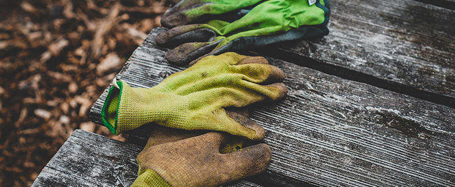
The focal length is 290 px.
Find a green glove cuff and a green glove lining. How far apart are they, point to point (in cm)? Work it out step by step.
Green glove cuff: at (142, 108), depth ~ 32.4 cm
Green glove lining: at (111, 108), depth ~ 33.8 cm
Difference in the image plane ~ 4.0 cm
Depth difference = 33.8 - 32.4 = 1.4 cm
Total distance = sqrt(difference in the image plane**2 + depth difference**2) = sqrt(4.0**2 + 1.4**2) = 4.2 cm
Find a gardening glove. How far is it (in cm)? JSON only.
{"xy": [198, 96], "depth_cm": 36.6}
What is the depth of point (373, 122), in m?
0.42
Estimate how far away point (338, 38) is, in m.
0.52
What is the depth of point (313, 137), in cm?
39.0
